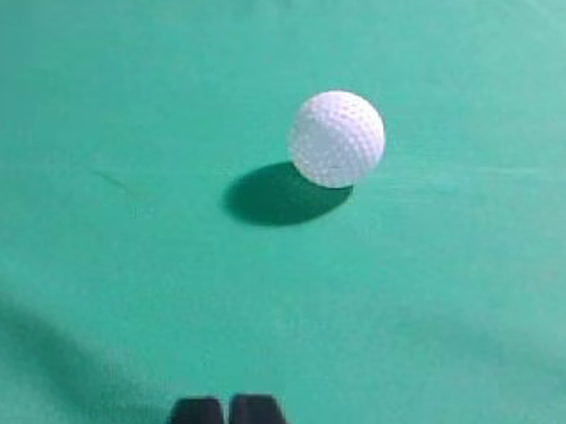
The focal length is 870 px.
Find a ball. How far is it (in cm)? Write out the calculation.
Position in the image: (334, 137)
Edges: (338, 91), (338, 188)
Size in pixels = 188 − 91 = 97 px
Real size ≈ 3.6 cm
Depth = focal length × real size / size in pixels = 870 × 3.6 / 97 = 32.3 cm
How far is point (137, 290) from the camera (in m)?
0.296
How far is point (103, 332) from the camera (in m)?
0.282
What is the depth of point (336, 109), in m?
0.314
